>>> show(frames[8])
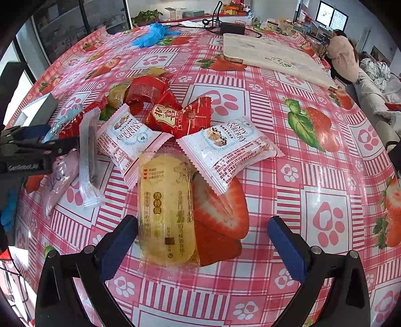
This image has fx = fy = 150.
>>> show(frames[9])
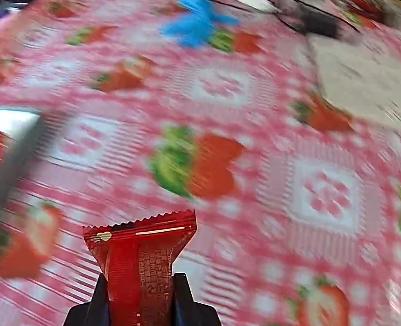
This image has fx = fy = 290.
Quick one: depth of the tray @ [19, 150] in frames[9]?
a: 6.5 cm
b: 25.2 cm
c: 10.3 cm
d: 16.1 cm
b
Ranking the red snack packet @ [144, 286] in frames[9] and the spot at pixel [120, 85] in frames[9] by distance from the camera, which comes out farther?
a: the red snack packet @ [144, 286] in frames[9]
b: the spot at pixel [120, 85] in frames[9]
b
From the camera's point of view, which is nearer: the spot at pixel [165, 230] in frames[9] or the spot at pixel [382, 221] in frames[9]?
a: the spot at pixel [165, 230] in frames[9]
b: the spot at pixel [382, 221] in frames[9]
a
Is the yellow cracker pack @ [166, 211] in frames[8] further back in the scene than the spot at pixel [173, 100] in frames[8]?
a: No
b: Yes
a
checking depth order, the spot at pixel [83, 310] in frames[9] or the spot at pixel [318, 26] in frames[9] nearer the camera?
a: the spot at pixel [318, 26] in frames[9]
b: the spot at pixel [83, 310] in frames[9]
b
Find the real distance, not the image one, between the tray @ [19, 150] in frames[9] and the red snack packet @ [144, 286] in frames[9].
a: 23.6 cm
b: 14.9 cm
a
